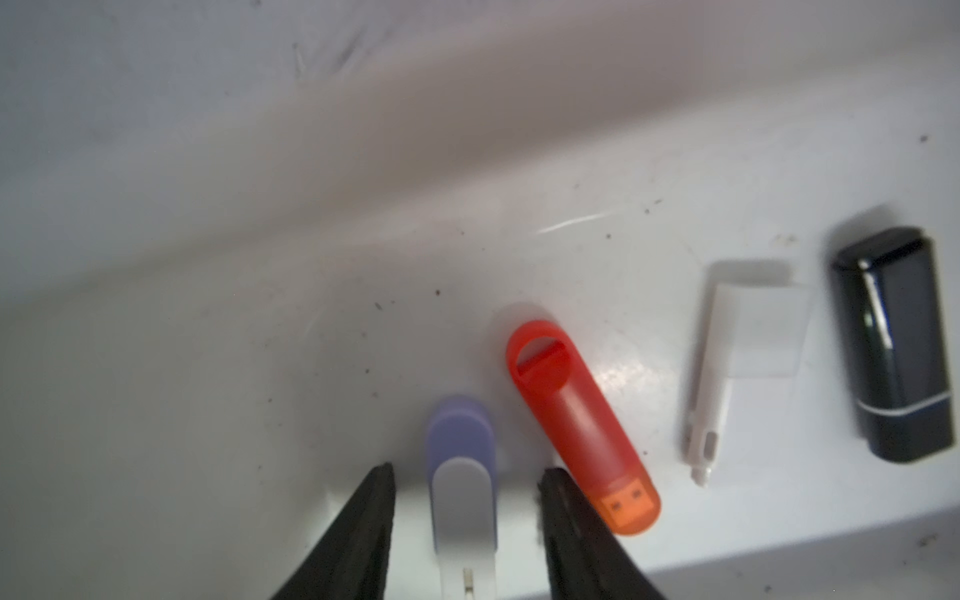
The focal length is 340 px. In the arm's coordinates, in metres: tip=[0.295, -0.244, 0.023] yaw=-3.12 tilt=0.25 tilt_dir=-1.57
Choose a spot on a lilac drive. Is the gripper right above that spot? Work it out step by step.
Lilac drive: at (461, 509)
Going straight down, the gripper lands at: (475, 486)
Error right in the picture: about -0.003 m
Error up in the picture: about 0.005 m (measured in the arm's xy plane; from this camera angle, the point appears below the landing spot)
Picture right, in the arm's axes = (cos(yaw), sin(yaw)) = (cos(-3.12), sin(-3.12)) = (-1.000, -0.022)
Picture up, in the arm's axes = (-sin(yaw), cos(yaw)) = (0.022, -1.000)
Move = error right * picture right + error up * picture up = -0.003 * (-1.000, -0.022) + 0.005 * (0.022, -1.000) = (0.003, -0.005) m
Target = tip + move = (0.295, -0.244) + (0.003, -0.005) = (0.298, -0.249) m
Length of the move = sqrt(0.003^2 + (-0.005)^2) = 0.006 m
Lined up (within 0.02 m)? 0.006 < 0.02, so yes
